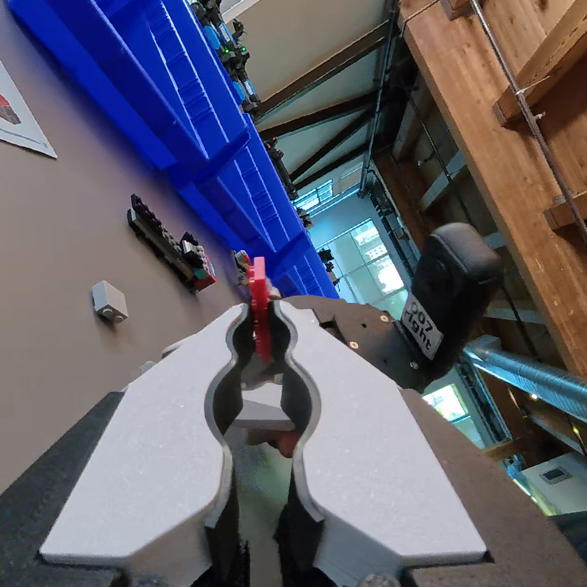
[request] Please verify whether the lens is less than 7.4 in from the part-built model at pixel <170, 242>.
(A) No
(B) Yes
[reply] A
[request] Between pixel <361, 0> and pixel <350, 405>, what's closest to the camera?
(A) pixel <350, 405>
(B) pixel <361, 0>
[reply] A
[request] Can you tell how far pixel <15, 226> is from the camera?
(A) 16 in
(B) 8 in
[reply] B
[request] How far away from the viewer does pixel <227, 231> sit?
(A) 13 in
(B) 23 in
[reply] B
